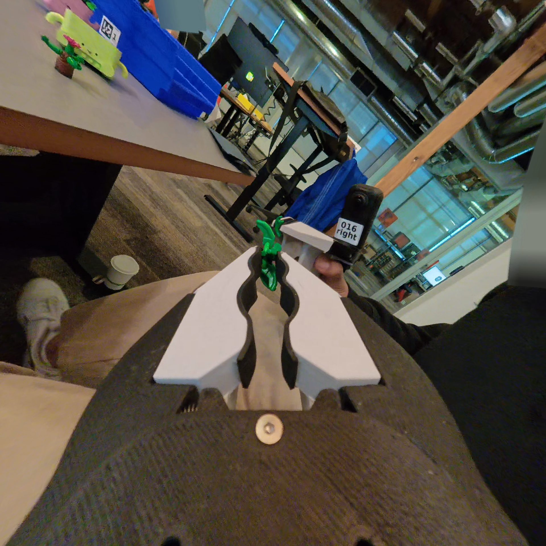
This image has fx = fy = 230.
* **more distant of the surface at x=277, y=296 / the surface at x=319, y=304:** The surface at x=277, y=296
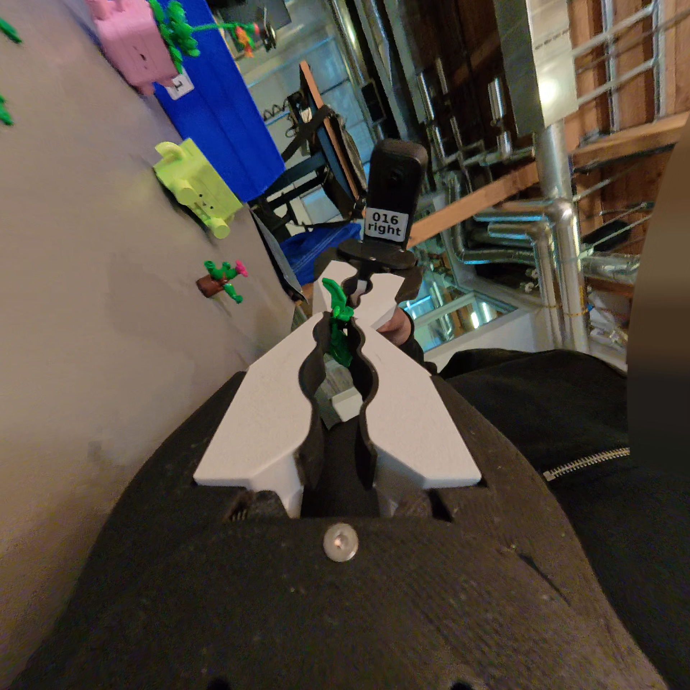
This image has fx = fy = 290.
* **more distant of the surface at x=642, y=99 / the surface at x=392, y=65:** The surface at x=392, y=65
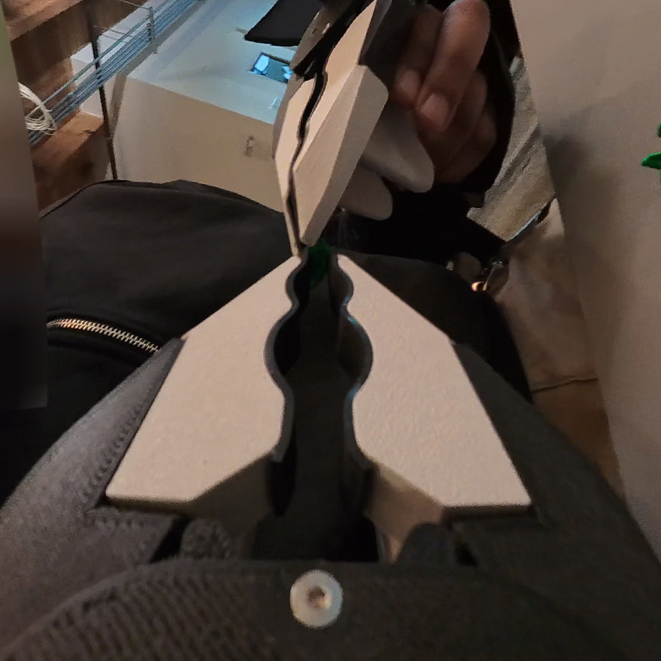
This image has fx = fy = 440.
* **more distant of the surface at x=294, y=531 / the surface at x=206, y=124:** The surface at x=206, y=124
